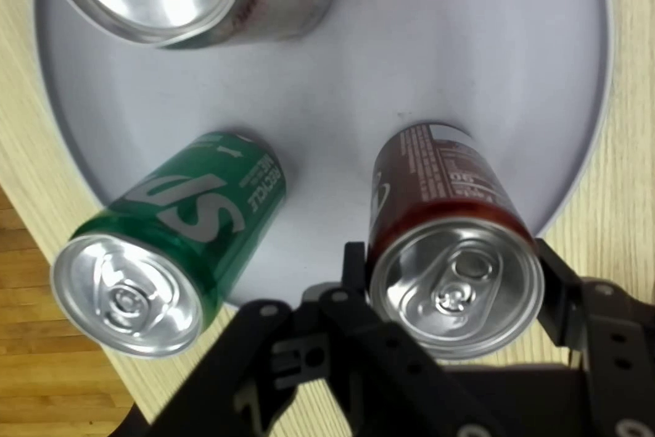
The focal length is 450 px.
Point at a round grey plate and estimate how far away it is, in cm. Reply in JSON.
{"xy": [493, 66], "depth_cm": 20.6}
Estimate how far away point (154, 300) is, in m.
0.15
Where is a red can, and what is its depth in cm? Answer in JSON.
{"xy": [454, 267], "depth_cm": 14.1}
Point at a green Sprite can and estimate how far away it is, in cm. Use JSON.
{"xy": [150, 263], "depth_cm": 14.6}
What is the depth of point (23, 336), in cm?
128.0
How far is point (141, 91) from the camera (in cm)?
22.5
